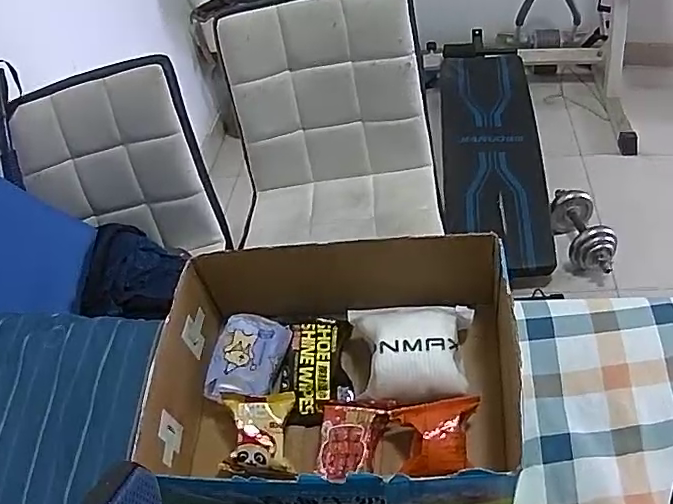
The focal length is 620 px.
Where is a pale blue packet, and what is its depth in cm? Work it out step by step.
Position in the image: (244, 360)
Opposite edges: (235, 395), (262, 317)
Size in pixels = √((262 - 235)² + (395 - 317)²) = 83 px
Real size ≈ 8.6 cm
Distance = focal length × real size / size in pixels = 620 × 8.6 / 83 = 64.2 cm
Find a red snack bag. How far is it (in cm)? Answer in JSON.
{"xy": [349, 436], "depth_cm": 55.5}
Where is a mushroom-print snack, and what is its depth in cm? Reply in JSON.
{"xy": [251, 436], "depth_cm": 54.6}
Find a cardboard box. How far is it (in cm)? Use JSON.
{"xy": [183, 342], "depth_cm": 59.1}
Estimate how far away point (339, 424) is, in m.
0.564
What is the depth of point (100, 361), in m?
0.669
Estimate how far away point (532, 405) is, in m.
0.590
